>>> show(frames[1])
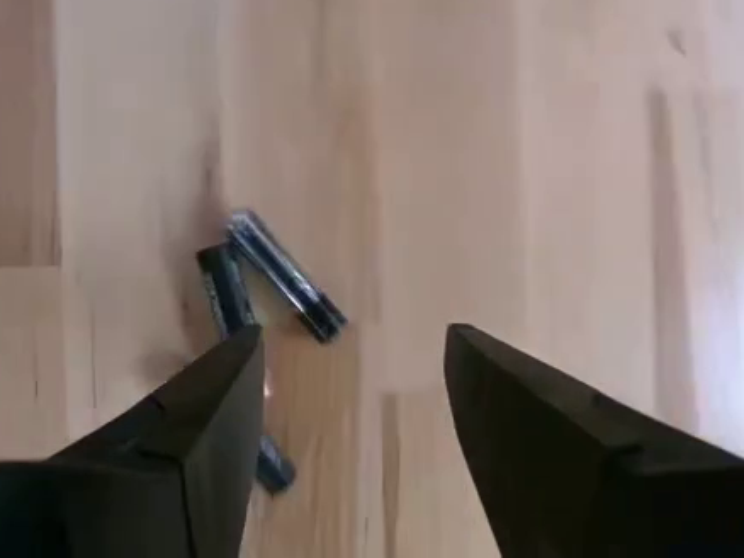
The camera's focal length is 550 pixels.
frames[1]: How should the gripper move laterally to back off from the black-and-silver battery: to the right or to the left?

Right.

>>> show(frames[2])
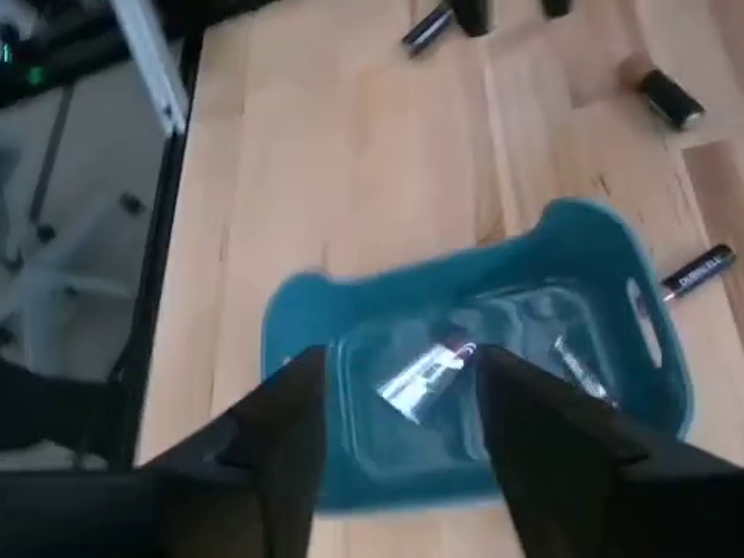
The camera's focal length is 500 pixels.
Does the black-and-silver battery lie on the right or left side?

Right.

